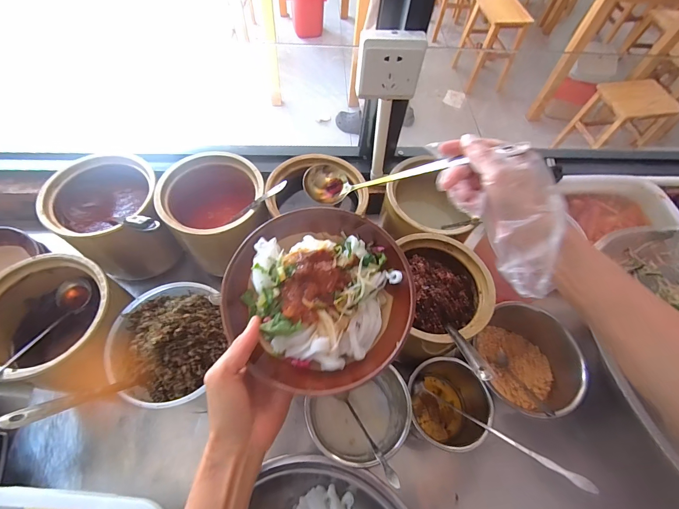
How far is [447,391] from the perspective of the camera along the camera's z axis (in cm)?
53.8

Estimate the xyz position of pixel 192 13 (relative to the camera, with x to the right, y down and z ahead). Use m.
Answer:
(-0.745, -1.223, 1.685)

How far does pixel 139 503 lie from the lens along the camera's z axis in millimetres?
359

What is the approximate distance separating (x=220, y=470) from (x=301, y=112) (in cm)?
221.5

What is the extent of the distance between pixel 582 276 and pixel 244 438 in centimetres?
33.1

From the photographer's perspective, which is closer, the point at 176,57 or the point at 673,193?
the point at 673,193

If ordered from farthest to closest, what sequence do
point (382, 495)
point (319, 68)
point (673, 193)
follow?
point (319, 68) → point (673, 193) → point (382, 495)

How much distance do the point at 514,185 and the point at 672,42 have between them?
262.4cm

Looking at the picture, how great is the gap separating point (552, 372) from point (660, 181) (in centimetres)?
56.6

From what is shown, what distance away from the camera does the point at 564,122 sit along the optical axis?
2.200 m

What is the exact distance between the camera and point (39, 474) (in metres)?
0.459

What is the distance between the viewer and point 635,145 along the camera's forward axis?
2031 millimetres

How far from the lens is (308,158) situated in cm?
55.8

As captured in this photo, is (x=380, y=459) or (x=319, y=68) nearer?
(x=380, y=459)

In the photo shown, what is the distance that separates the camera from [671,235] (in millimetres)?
533

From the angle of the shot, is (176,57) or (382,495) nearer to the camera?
(382,495)

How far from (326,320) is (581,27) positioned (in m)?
2.345

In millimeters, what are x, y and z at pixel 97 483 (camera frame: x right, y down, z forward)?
(-337, 319, 463)

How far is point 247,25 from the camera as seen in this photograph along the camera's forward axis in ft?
6.002

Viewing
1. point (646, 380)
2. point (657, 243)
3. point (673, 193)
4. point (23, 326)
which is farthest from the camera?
point (673, 193)

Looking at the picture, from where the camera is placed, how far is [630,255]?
548mm

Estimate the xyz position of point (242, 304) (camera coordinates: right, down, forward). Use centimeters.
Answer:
(-9.9, 5.0, 33.7)

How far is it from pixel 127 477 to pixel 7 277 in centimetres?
31.4
